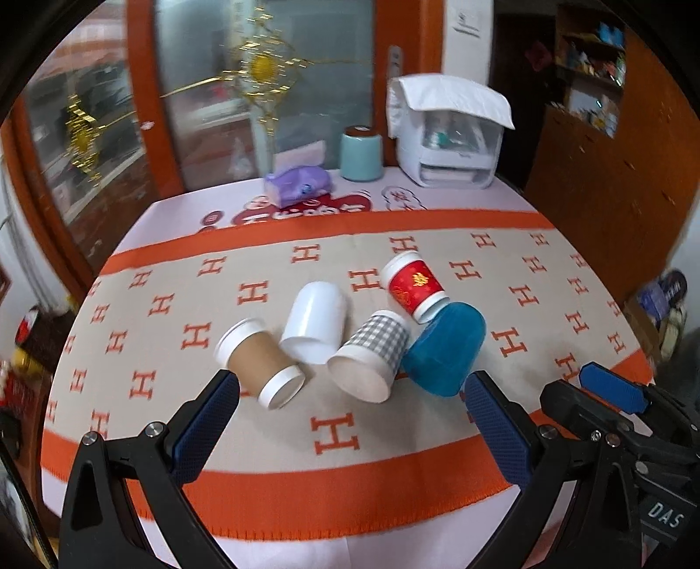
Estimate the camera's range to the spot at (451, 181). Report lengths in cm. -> Its depth is about 62.4 cm.
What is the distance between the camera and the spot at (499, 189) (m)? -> Maybe 0.662 m.
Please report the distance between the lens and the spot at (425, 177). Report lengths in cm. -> It's 61.0 cm away.
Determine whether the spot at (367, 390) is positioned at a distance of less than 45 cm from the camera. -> yep
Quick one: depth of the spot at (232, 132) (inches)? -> About 23.8 in.
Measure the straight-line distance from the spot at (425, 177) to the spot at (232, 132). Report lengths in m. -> Around 0.544 m, point to point.
